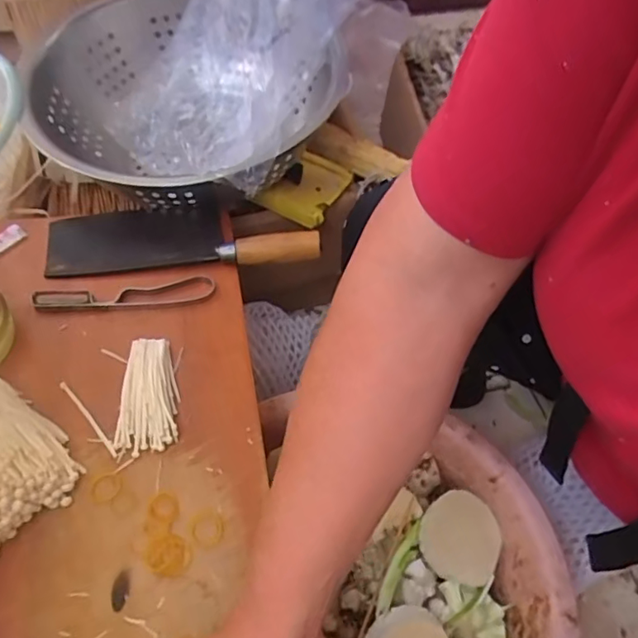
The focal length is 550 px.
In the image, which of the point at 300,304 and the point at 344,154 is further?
the point at 300,304

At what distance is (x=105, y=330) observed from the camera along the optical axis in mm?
506

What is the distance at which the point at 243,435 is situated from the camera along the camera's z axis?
46.2 centimetres

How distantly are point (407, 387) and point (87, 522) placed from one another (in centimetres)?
27.6

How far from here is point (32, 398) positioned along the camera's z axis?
1.517 ft

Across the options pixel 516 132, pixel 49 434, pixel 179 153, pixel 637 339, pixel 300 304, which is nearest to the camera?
pixel 637 339

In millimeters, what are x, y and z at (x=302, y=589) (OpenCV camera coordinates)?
(-9, 144, 293)

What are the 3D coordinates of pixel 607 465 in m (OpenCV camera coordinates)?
(0.196, 0.099, 0.373)

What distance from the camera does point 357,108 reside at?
112.3cm

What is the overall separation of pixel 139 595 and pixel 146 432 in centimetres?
11.9

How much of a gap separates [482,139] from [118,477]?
14.05 inches

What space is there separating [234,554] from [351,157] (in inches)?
20.04

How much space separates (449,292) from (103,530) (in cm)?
30.9

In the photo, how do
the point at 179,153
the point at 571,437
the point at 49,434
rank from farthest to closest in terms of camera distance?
the point at 179,153 > the point at 49,434 > the point at 571,437

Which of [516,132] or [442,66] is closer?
[516,132]

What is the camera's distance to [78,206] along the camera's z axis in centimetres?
70.0

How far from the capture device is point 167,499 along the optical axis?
0.423 m

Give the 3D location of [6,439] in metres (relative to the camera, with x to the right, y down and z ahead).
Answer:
(-0.225, 0.086, 0.396)

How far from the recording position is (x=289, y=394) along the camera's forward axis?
24.05 inches

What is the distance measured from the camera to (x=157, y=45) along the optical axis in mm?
753

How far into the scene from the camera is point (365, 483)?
0.297 metres

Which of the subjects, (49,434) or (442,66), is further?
(442,66)

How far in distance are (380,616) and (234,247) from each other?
1.269 ft
